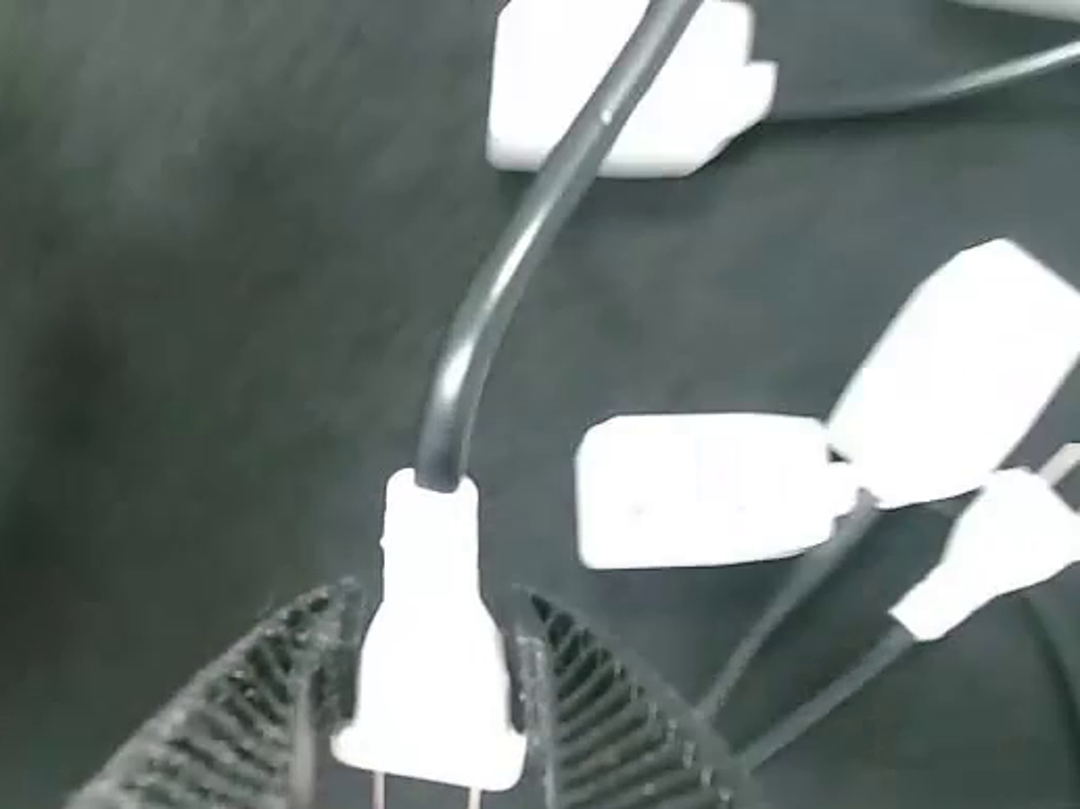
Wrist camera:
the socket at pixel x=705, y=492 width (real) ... 3 cm
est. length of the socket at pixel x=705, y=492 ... 6 cm
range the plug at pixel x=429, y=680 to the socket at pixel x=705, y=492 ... 9 cm
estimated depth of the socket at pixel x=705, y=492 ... 19 cm
